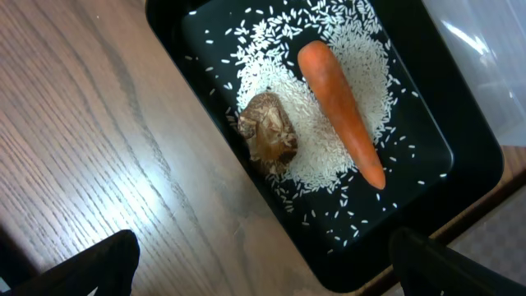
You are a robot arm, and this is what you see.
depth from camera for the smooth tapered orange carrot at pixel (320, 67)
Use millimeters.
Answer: About 209 mm
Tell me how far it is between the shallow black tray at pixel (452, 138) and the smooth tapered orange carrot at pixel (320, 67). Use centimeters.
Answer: About 15.0 cm
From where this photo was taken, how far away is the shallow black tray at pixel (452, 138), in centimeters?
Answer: About 25.0 cm
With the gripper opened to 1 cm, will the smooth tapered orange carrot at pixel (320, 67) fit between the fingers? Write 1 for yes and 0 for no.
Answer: 0
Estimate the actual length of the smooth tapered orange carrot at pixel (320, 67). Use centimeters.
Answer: About 13.5 cm
